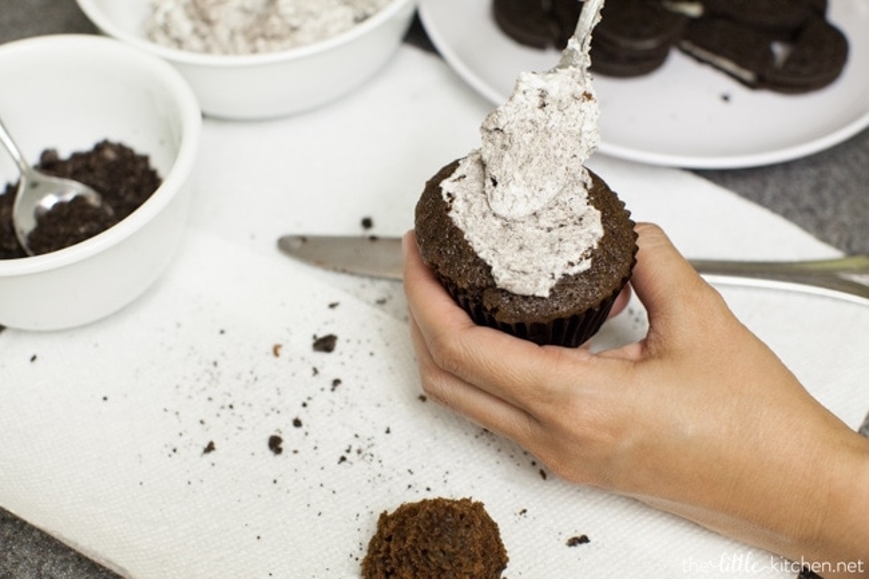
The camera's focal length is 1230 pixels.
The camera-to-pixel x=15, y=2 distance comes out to 0.570 m.
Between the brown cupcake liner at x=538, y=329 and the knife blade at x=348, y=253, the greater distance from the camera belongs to the knife blade.
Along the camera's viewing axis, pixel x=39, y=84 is 0.456 m out.
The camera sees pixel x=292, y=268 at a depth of 0.456 m.
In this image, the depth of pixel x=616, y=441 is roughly 0.358 m.
